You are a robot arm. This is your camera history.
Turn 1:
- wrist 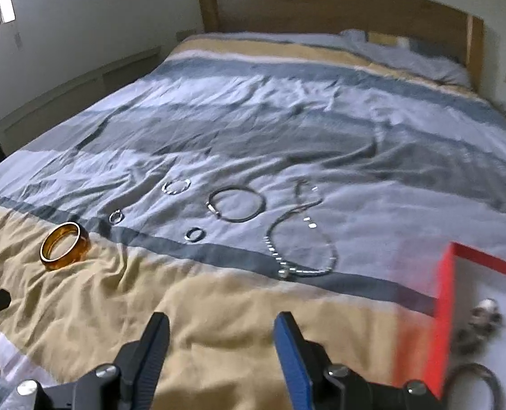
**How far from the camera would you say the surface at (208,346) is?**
0.192 metres

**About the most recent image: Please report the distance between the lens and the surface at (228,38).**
1.349 metres

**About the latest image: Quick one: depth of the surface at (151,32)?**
1.730 metres

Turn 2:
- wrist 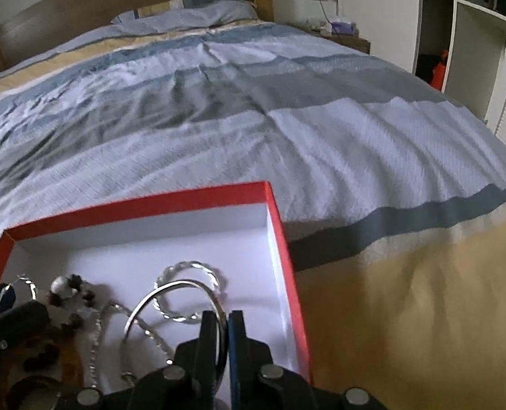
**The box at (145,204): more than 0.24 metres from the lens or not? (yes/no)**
no

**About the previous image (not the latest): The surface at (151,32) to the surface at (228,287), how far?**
2.195 metres

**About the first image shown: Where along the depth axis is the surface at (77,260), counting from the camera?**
0.274 metres

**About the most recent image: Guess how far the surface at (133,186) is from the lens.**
0.222 metres

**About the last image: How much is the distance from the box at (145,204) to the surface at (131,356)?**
0.091 metres

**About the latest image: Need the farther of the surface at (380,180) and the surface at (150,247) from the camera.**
the surface at (380,180)

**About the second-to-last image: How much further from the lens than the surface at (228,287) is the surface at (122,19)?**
1.197 metres

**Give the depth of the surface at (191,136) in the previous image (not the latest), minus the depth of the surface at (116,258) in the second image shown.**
0.333 metres

